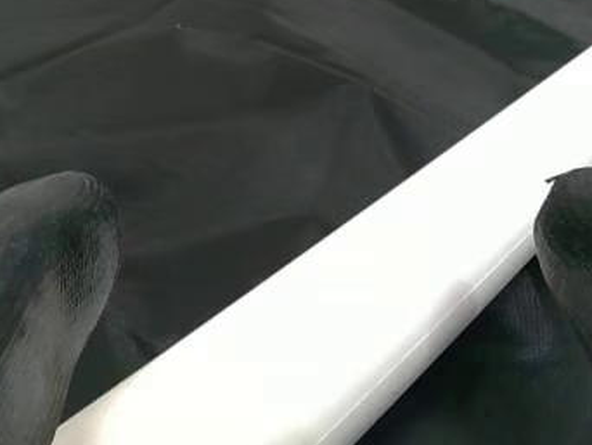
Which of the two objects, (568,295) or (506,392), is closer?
(568,295)

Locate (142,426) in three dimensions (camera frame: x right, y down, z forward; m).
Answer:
(-0.025, 0.033, 0.114)

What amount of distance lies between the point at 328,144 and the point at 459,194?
0.064m

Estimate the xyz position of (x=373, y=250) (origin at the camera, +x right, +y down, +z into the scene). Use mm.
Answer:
(15, 5, 141)

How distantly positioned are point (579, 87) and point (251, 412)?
0.128 m

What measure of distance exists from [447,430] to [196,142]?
4.88 inches

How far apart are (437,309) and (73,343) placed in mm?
72

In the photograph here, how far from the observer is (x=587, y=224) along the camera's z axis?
0.295 feet

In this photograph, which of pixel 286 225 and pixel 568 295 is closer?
pixel 568 295

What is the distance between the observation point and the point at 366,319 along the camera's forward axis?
128mm

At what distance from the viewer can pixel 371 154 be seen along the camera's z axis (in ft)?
0.658

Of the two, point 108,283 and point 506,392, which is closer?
point 108,283

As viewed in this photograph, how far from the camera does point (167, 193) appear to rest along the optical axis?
20.0 cm

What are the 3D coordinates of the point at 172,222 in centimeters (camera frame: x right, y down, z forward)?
(-3.4, 0.0, 18.9)

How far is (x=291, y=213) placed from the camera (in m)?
0.184

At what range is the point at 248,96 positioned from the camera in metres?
0.237

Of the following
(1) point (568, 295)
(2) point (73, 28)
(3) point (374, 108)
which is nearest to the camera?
(1) point (568, 295)

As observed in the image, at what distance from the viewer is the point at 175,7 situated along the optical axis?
312mm

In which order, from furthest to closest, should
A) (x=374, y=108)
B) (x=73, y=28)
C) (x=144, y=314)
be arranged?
1. (x=73, y=28)
2. (x=374, y=108)
3. (x=144, y=314)

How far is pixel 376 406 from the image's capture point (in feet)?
0.409

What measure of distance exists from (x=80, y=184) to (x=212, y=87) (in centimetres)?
16.1

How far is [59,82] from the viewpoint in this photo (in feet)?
0.877
